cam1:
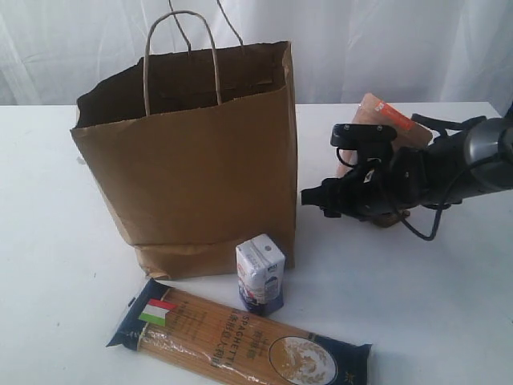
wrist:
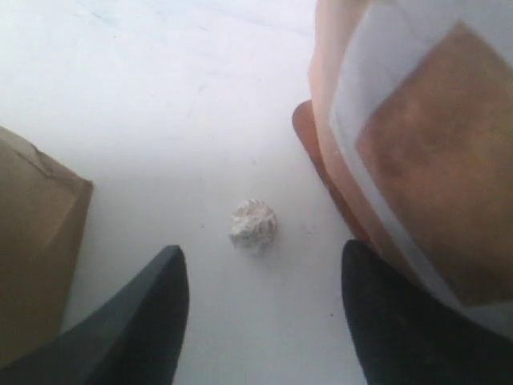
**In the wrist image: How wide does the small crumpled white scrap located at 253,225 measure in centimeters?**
1.8 cm or so.

